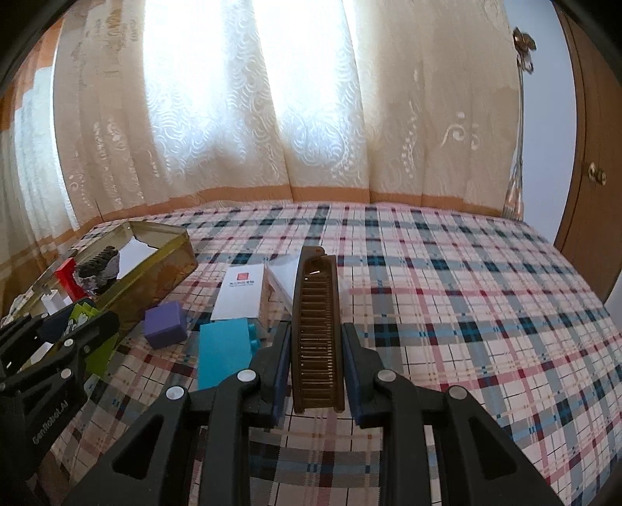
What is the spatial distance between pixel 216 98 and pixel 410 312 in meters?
0.466

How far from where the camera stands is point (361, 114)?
0.328m

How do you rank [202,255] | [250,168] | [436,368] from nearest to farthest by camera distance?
[436,368]
[202,255]
[250,168]

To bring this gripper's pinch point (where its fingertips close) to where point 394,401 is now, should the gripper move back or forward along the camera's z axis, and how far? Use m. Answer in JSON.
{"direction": "back", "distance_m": 0.066}

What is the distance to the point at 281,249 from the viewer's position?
0.309 meters

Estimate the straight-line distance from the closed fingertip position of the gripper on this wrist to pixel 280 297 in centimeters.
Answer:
9.9

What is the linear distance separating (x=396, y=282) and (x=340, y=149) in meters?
0.255

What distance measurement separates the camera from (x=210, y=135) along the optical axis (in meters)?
0.397

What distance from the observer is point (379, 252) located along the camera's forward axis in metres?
0.294

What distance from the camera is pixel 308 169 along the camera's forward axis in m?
0.405

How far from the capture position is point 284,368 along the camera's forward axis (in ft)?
0.289

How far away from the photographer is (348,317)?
0.209m

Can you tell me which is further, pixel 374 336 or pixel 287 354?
pixel 374 336

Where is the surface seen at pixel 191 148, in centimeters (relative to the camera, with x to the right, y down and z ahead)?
(-25.2, -24.7, 40.0)

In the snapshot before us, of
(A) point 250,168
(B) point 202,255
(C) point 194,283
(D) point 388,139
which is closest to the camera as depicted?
(C) point 194,283

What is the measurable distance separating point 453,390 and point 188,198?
54.2 cm

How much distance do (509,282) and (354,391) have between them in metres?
0.282

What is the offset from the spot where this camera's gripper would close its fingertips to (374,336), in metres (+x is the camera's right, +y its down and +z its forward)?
(0.049, 0.020, 0.059)

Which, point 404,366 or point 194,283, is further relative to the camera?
point 194,283

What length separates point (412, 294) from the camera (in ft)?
0.741

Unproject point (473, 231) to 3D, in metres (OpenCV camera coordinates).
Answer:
(0.271, -0.062, 0.337)

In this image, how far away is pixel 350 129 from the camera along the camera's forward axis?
0.344 metres

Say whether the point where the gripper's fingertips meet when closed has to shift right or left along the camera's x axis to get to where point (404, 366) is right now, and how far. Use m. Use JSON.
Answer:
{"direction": "right", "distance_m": 0.067}

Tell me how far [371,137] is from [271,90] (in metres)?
0.192

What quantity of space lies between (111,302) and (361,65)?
0.465m

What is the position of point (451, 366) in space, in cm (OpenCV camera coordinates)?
(10.8, 7.7, 15.5)
